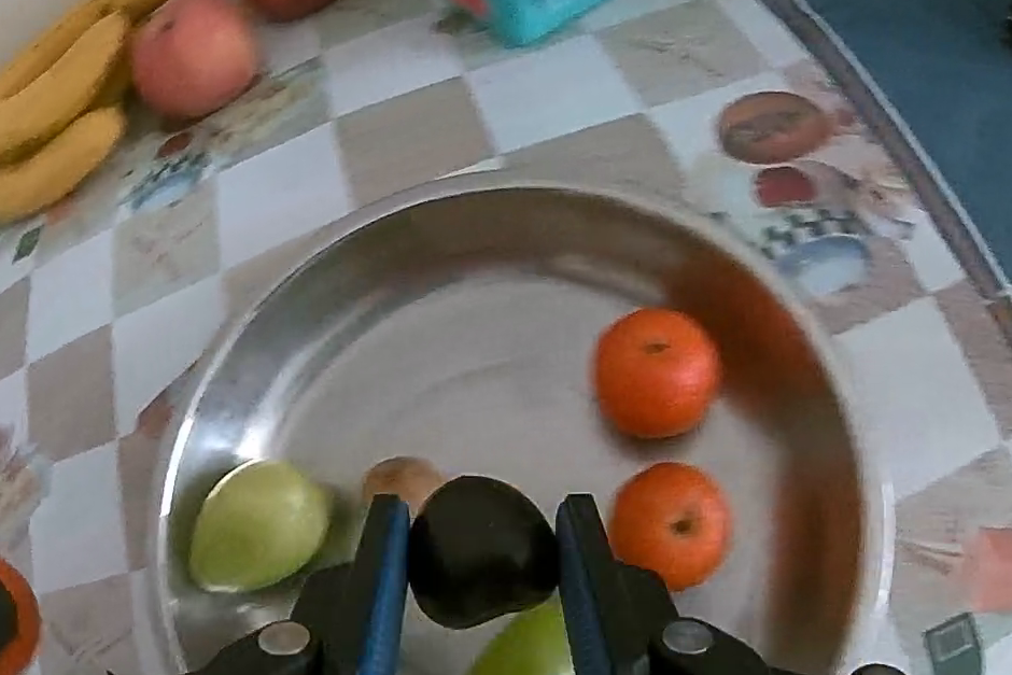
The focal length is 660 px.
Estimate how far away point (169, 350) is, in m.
0.274
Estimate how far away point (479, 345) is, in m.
0.238
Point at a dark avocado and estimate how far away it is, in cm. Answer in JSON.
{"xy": [478, 551], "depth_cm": 11.2}
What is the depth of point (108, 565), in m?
0.240
